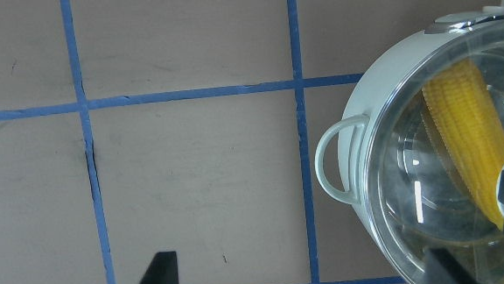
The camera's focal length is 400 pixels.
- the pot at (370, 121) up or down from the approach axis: up
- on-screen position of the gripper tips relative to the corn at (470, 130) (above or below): below
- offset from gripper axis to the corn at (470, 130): right: 16.4 cm, then up: 2.3 cm
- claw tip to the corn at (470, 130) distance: 25.4 cm
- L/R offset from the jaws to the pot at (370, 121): right: 7.1 cm
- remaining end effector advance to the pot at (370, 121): 16.8 cm
